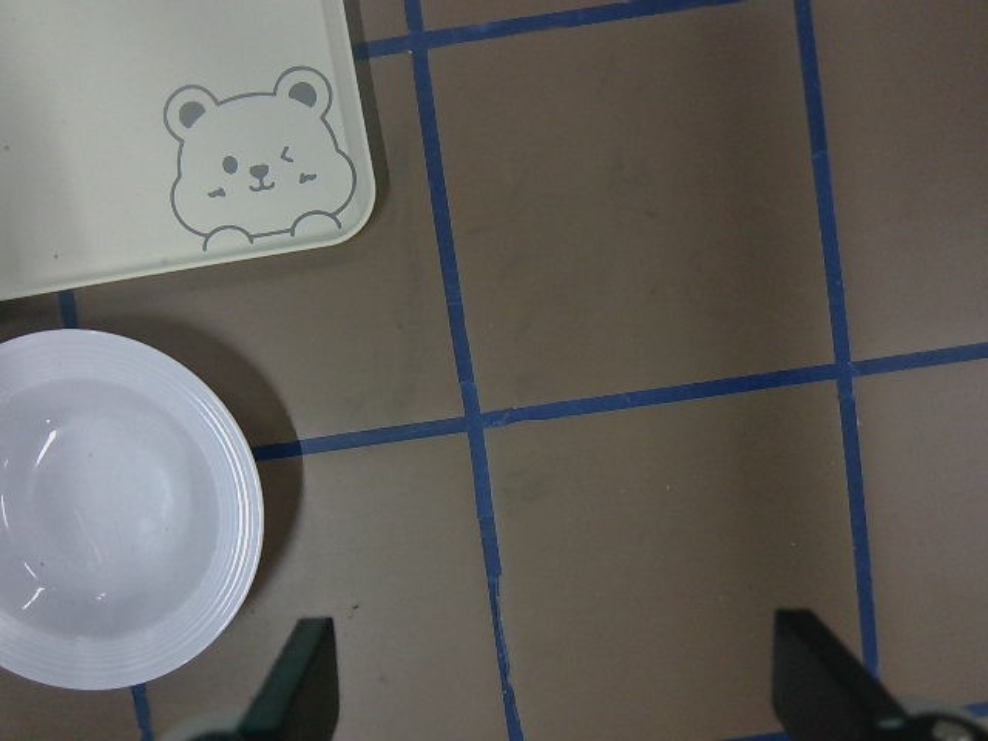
Q1. Which way should the tray at (169, 139) slide to reach the nearer side edge of the photo, left or right?
A1. Left

Q2. If the robot turned its wrist camera as little as possible so that the tray at (169, 139) ended up dead centre, would it turn left or right?
A2. Left

